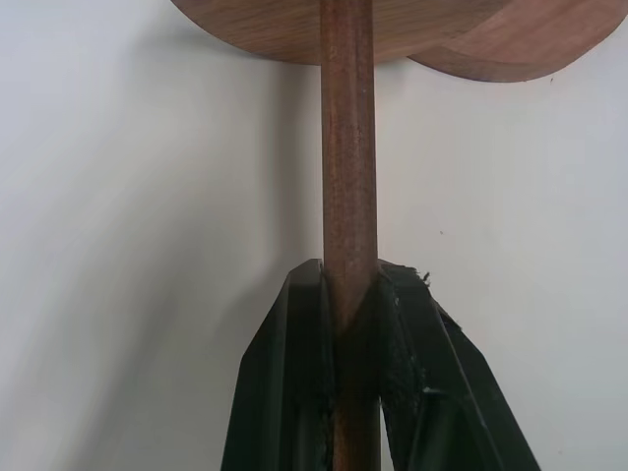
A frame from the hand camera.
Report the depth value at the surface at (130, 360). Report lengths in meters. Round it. 0.11m
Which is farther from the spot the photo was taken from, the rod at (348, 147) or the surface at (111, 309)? the surface at (111, 309)
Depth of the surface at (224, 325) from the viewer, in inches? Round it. 4in
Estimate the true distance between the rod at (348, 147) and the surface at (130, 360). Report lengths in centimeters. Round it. 8cm
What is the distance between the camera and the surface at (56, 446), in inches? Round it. 4in
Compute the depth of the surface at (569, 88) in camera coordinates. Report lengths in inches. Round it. 6in
